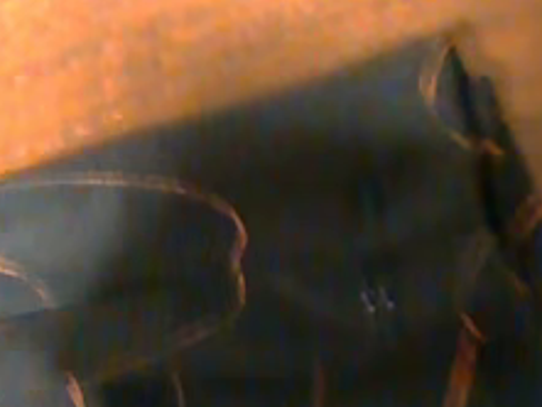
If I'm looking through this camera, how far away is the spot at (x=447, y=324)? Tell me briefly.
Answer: I'd estimate 12.7cm.
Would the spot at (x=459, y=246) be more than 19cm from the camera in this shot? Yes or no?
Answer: No.
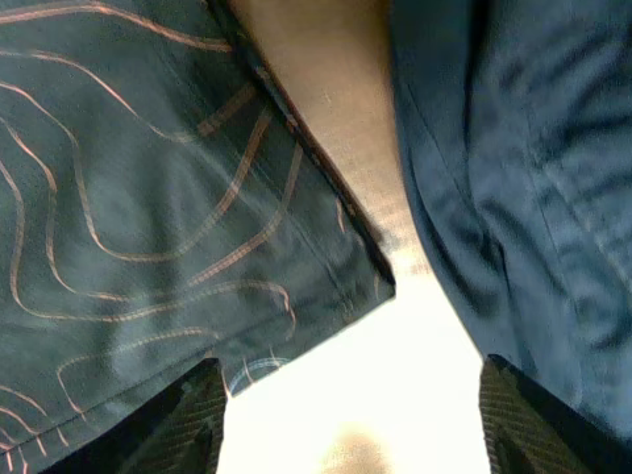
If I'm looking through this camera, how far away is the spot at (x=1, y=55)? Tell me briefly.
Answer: I'd estimate 14.5cm.
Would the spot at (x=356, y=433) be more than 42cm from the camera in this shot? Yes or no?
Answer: No.
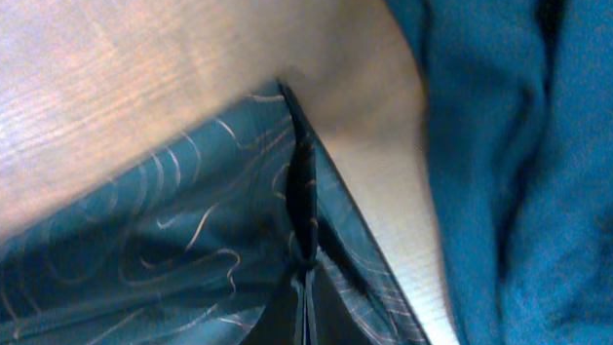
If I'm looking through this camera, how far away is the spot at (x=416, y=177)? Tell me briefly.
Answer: I'd estimate 18.6cm.
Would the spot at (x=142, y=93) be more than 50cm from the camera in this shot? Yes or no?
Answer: No.
